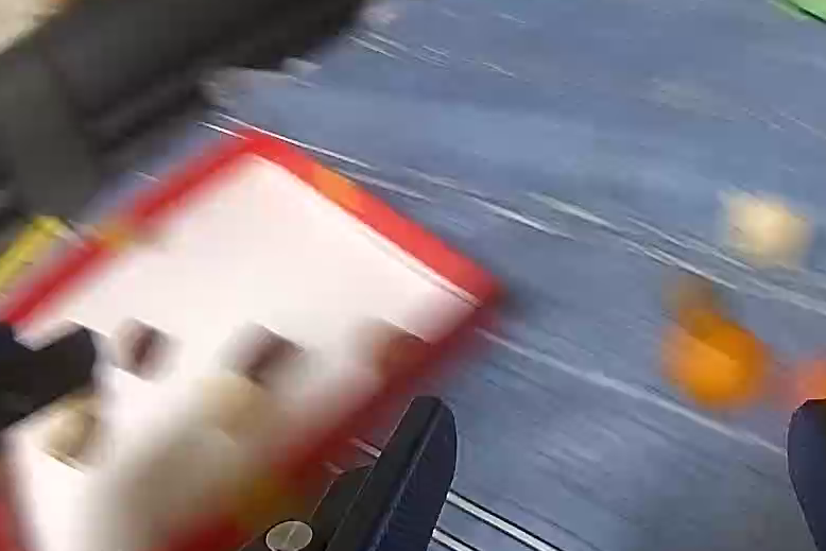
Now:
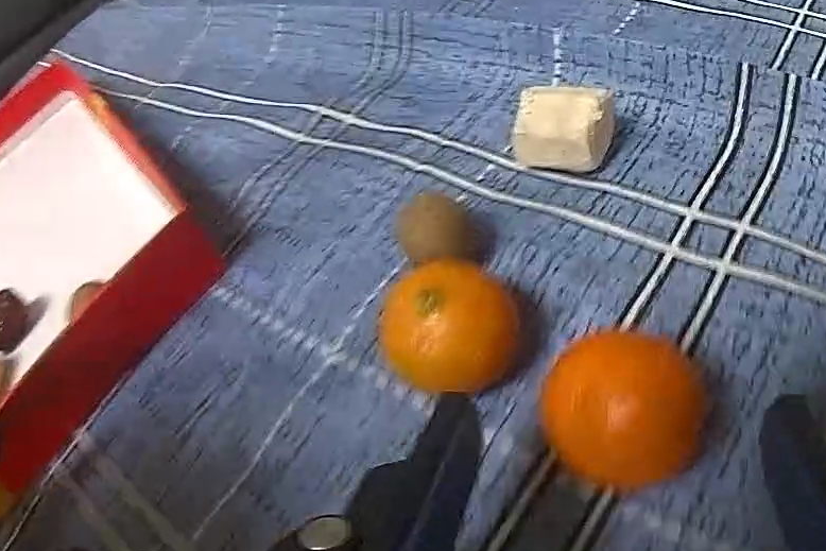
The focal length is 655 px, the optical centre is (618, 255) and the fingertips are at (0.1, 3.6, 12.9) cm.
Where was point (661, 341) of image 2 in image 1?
out of view
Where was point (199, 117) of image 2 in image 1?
[423, 198]
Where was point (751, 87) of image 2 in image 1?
out of view
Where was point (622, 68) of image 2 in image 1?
[796, 185]
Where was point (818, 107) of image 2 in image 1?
out of view
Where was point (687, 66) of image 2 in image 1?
out of view
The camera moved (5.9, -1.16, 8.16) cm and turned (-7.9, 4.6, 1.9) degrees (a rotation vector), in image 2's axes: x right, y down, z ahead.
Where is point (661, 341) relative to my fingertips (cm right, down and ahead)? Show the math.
Match in image 1: out of view, so can't triangulate
Estimated depth ≈ 13.4 cm
Right of the camera = (x - centre x) · depth / focal length = (661 - 618) · 13.4 / 655 = 0.9 cm
Down from the camera = (y - centre y) · depth / focal length = (341 - 255) · 13.4 / 655 = 1.8 cm
From the fingertips = (right, down, depth) - fingertips = (0.9, 1.8, 13.4) - (0.1, 3.6, 12.9) = (0.8, -1.8, 0.5) cm
If I closed now, would that point be between the fingertips? maybe
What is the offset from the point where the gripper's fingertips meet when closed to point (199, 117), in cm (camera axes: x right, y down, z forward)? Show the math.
Match in image 1: (423, 198)
Lens distortion: too large to triangulate
Estimated depth ≈ 25.7 cm
Right of the camera ≈ -19.7 cm
Down from the camera ≈ -6.5 cm
From the fingertips = (right, down, depth) - fingertips = (-19.7, -6.5, 25.7) - (0.1, 3.6, 12.9) = (-19.8, -10.1, 12.8) cm
If I closed now, would that point be between the fingertips? no
